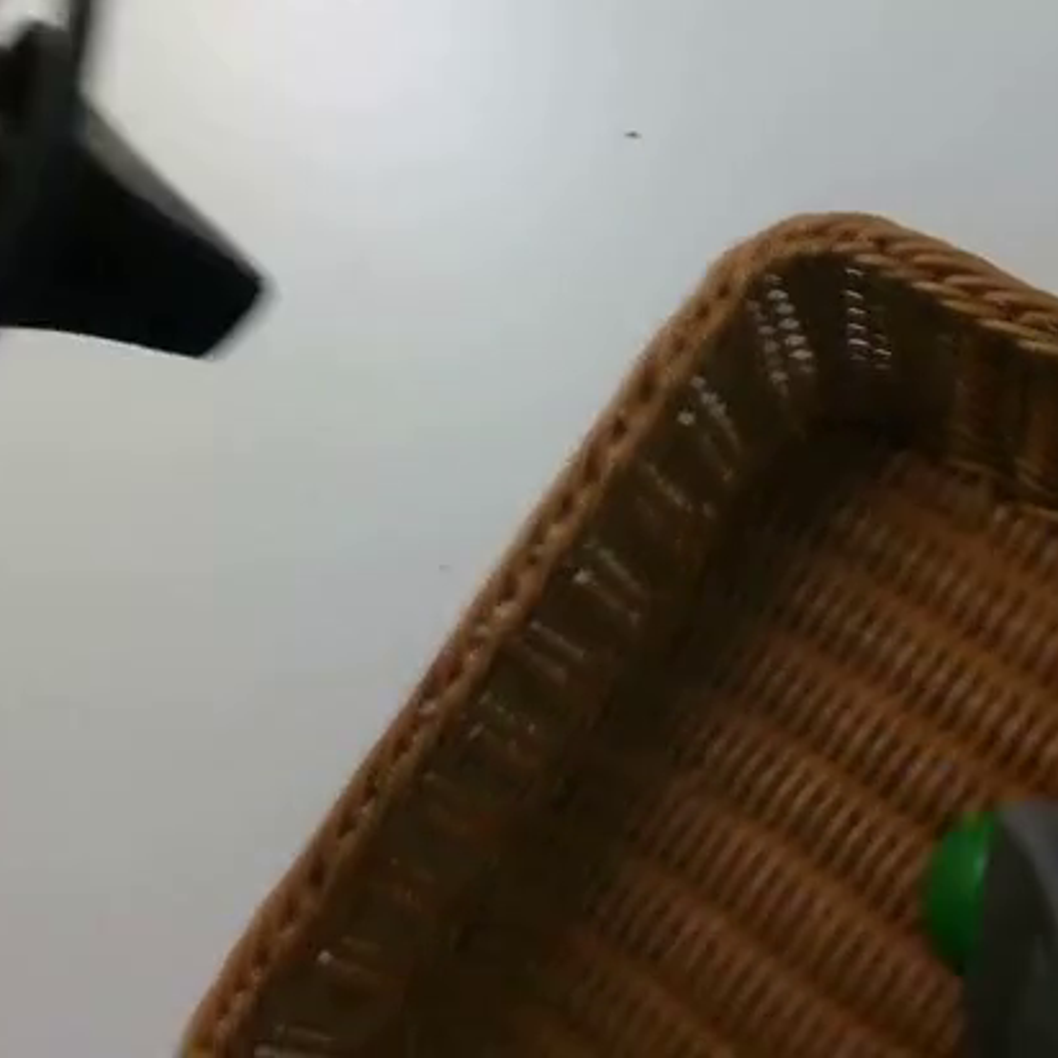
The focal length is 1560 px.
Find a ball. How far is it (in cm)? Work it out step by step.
Pixel: (956, 884)
Endpoints: (945, 962), (964, 814)
Size in the image = sqrt((964 - 945)^2 + (962 - 814)^2) = 149 px
Physical size: about 3.7 cm
Distance from the camera = focal length * physical size / size in the image = 1560 * 3.7 / 149 = 38.7 cm
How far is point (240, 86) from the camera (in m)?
0.557
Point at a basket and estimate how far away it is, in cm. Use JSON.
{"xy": [527, 676], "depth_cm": 42.7}
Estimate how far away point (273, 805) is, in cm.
47.2
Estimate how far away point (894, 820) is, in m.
0.419
